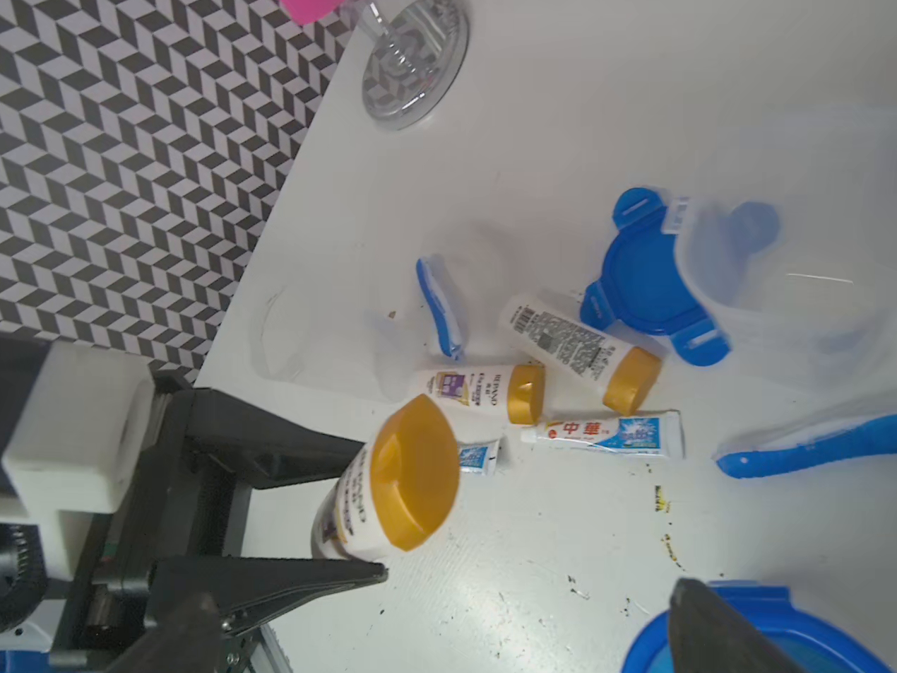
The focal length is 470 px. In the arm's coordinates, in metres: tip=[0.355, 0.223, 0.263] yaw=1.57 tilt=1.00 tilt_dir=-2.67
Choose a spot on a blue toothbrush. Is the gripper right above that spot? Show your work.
Blue toothbrush: pixel (844, 444)
Spot straight below the gripper: (663, 576)
Offset right in the picture: about 0.098 m
Offset up in the picture: about 0.060 m
Picture right, in the arm's axes = (cos(yaw), sin(yaw)) = (cos(1.57), sin(1.57)) = (0.001, 1.000)
Picture up, in the arm's axes = (-sin(yaw), cos(yaw)) = (-1.000, 0.001)
Move = offset right * picture right + offset up * picture up = 0.098 * (0.001, 1.000) + 0.060 * (-1.000, 0.001) = (-0.060, 0.098) m
Goal = tip + move = (0.355, 0.223) + (-0.060, 0.098) = (0.295, 0.321) m
Distance to move = sqrt((-0.060)^2 + 0.098^2) = 0.115 m
Lined up (within 0.02 m)? 0.115 >= 0.02, so no
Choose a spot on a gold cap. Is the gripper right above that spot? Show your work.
Gold cap: pixel (390, 481)
Spot straight below the gripper: (663, 576)
Offset right in the picture: about -0.033 m
Offset up in the picture: about 0.030 m
Picture right, in the arm's axes = (cos(yaw), sin(yaw)) = (cos(1.57), sin(1.57)) = (0.001, 1.000)
Picture up, in the arm's axes = (-sin(yaw), cos(yaw)) = (-1.000, 0.001)
Move = offset right * picture right + offset up * picture up = -0.033 * (0.001, 1.000) + 0.030 * (-1.000, 0.001) = (-0.030, -0.033) m
Goal = tip + move = (0.355, 0.223) + (-0.030, -0.033) = (0.325, 0.190) m
Distance to move = sqrt((-0.030)^2 + (-0.033)^2) = 0.045 m
Lined up (within 0.02 m)? 0.045 >= 0.02, so no
